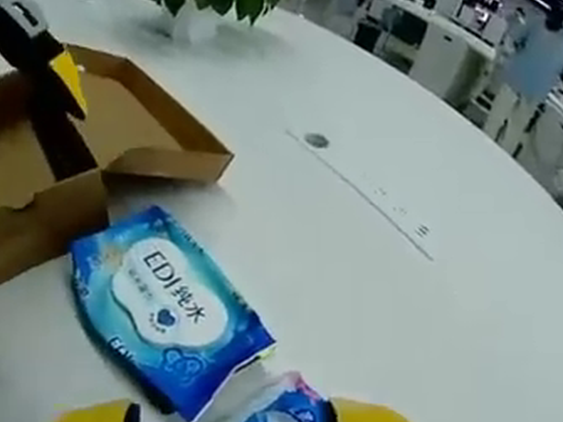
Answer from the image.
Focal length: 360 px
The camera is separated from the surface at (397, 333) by 0.350 metres.
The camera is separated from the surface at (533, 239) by 0.575 metres.
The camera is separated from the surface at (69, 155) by 0.344 metres.
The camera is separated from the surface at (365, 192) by 0.499 metres.
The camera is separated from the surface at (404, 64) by 3.699 metres.
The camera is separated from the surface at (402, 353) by 0.334 metres.
